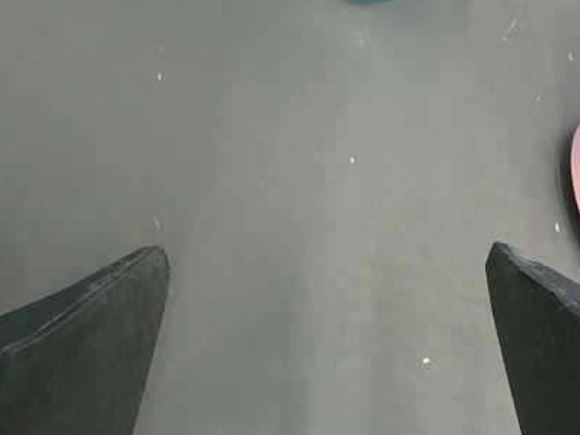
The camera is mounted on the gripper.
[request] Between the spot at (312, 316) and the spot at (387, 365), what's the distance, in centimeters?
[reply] roughly 4.4 centimeters
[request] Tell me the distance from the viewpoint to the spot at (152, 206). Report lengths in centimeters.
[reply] roughly 22.6 centimeters
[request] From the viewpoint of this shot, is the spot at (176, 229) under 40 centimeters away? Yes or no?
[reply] yes
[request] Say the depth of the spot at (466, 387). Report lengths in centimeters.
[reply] roughly 27.7 centimeters
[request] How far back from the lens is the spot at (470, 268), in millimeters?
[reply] roughly 307 millimeters
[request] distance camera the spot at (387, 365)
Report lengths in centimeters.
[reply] roughly 25.7 centimeters
